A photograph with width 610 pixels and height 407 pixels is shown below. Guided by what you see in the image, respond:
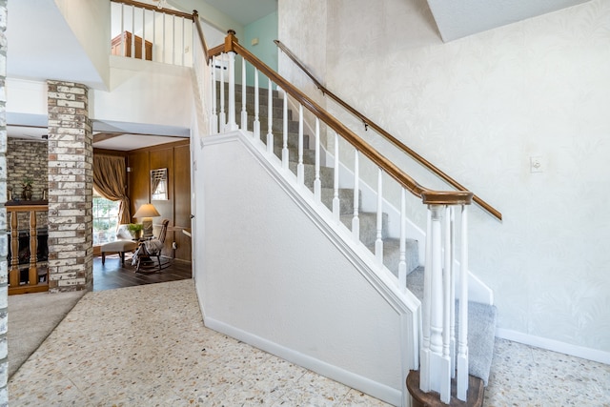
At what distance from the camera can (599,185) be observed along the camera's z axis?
2.03 metres

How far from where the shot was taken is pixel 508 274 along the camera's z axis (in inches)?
92.7

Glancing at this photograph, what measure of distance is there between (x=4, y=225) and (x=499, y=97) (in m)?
2.84

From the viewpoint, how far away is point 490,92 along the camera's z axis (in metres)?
2.36

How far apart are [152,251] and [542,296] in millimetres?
5722

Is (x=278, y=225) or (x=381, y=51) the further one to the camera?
(x=381, y=51)

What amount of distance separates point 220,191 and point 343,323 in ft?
4.56

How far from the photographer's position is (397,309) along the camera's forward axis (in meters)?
1.63

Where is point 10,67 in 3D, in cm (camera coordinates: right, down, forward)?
(-297, -137, 314)

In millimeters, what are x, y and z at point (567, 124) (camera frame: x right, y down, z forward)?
(1778, -536, 2109)

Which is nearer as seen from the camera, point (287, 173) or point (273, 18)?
point (287, 173)

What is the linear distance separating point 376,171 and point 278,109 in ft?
4.87

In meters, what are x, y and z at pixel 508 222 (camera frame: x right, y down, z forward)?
(1.54, 0.14, 2.35)

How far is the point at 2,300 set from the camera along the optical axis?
818mm

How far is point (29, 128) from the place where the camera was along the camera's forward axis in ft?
18.8

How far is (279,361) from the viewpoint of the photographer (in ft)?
7.01

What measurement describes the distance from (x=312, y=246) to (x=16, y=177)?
7.76 metres

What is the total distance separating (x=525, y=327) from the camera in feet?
7.56

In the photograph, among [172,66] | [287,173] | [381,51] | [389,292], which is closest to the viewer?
[389,292]

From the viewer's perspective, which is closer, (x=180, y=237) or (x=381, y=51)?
(x=381, y=51)

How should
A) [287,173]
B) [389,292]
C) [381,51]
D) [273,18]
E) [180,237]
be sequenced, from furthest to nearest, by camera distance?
[180,237] > [273,18] > [381,51] > [287,173] > [389,292]

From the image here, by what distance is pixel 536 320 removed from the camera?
89.1 inches

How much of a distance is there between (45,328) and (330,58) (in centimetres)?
366
